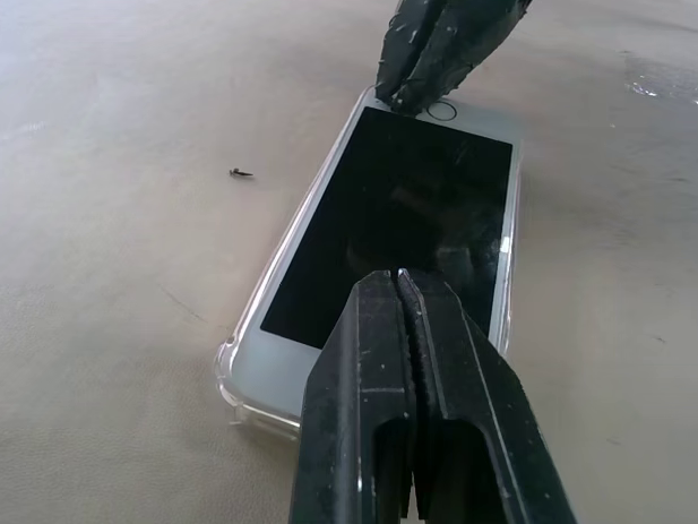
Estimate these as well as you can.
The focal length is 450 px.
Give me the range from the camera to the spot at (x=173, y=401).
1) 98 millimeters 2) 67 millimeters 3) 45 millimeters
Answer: 1) 98 millimeters
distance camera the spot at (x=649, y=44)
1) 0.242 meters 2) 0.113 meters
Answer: 1) 0.242 meters
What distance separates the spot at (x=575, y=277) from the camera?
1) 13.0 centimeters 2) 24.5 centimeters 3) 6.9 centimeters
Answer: 1) 13.0 centimeters
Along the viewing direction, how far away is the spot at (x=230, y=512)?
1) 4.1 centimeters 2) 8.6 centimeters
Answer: 2) 8.6 centimeters
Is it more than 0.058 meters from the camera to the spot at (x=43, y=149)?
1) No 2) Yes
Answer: 2) Yes
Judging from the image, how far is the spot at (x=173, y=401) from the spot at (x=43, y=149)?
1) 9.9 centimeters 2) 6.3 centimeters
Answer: 1) 9.9 centimeters
